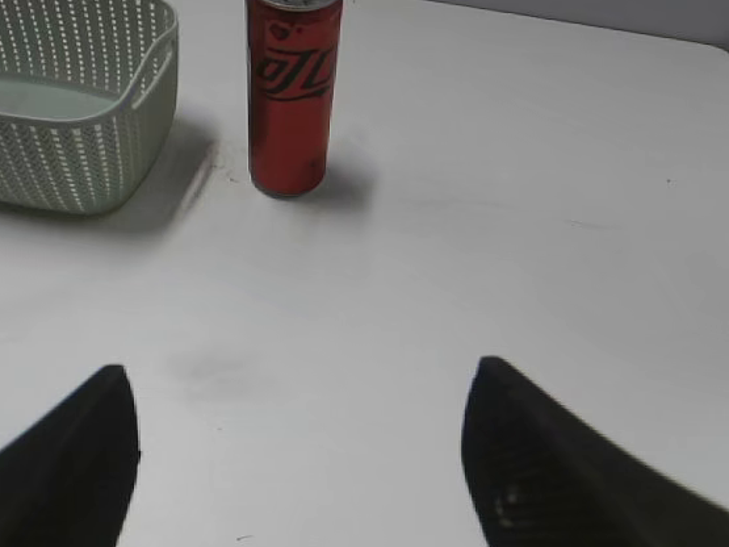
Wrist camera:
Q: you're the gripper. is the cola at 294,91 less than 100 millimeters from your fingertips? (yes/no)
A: no
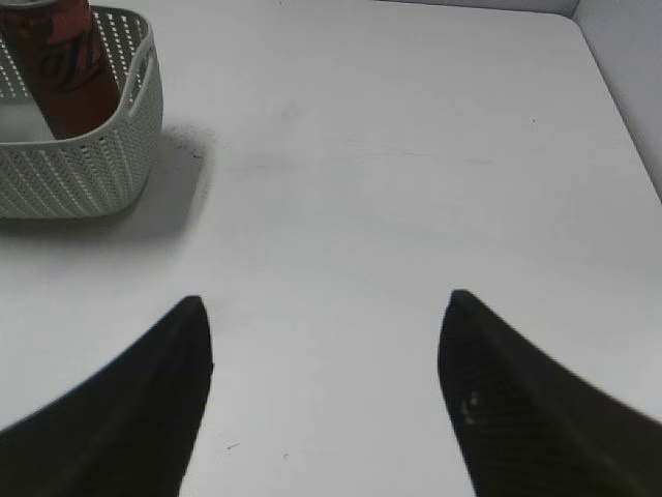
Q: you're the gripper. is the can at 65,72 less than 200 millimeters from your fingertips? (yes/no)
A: no
